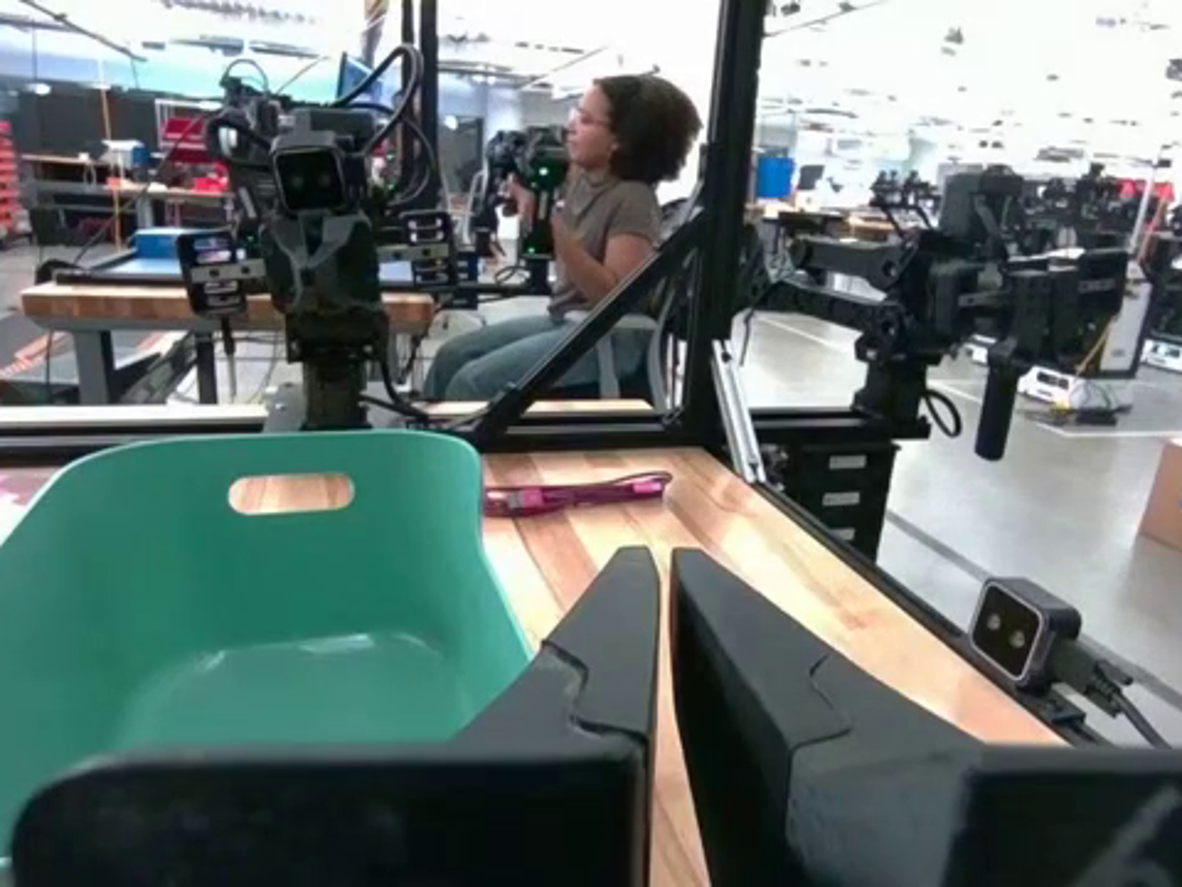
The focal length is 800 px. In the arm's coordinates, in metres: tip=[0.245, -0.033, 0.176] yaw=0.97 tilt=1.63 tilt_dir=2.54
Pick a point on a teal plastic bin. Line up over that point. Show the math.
Teal plastic bin: pixel (168, 624)
Where the gripper would land: below the image
Offset right in the image ≈ -0.226 m
Offset up in the image ≈ 0.259 m
Image right, in the arm's axes = (cos(yaw), sin(yaw)) = (cos(0.97), sin(0.97)) = (0.565, 0.825)
Image up, in the arm's axes = (-sin(yaw), cos(yaw)) = (-0.825, 0.565)
Move = offset right × image right + offset up × image up = -0.226 × (0.565, 0.825) + 0.259 × (-0.825, 0.565) = (-0.341, -0.040) m
Target = tip + move = (0.245, -0.033) + (-0.341, -0.040) = (-0.096, -0.073) m
Distance to move = √((-0.341)² + (-0.040)²) = 0.343 m
Already lined up (within 0.02 m)? 0.343 ≥ 0.02, so no
